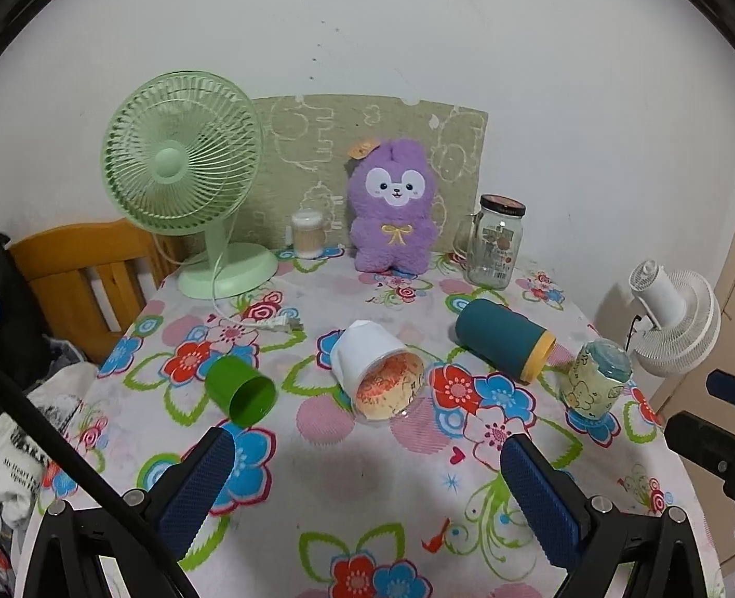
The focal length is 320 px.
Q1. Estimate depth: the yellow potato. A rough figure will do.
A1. no yellow potato in view

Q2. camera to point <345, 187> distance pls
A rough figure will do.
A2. approx. 55 cm

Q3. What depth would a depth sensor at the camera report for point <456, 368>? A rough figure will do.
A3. approx. 33 cm

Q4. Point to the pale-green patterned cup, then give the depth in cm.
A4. <596, 380>, 25 cm

